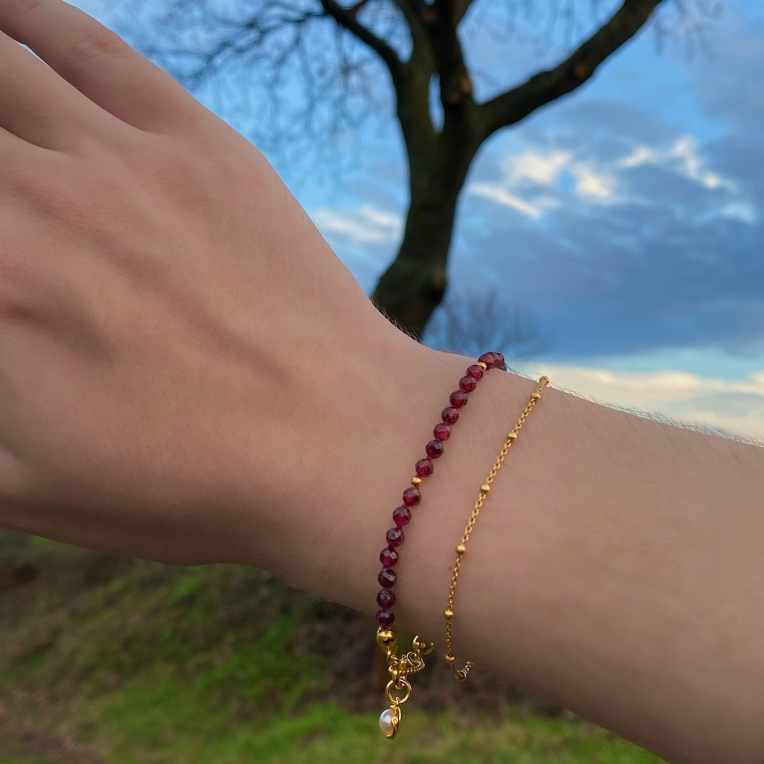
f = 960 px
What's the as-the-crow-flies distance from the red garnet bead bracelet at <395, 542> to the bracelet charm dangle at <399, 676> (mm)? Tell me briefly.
It comes to 32 millimeters.
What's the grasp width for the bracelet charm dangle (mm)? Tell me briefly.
Probably around 7 millimeters.
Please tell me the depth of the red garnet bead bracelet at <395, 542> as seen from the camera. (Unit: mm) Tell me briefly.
Roughly 172 millimeters from the viewpoint.
